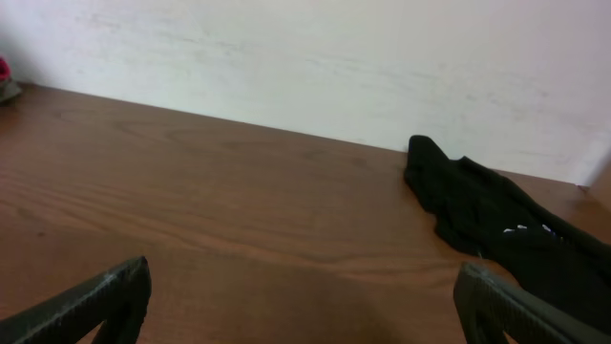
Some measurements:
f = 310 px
Input: so is the black garment at (495, 225) left of the tool tip or what
(yes/no)
Output: no
Input: What's the forward offset of the black garment at (495, 225) from the fingertips along the tool axis? Roughly is fine. Reply in plain English.
Output: Approximately 26 cm.
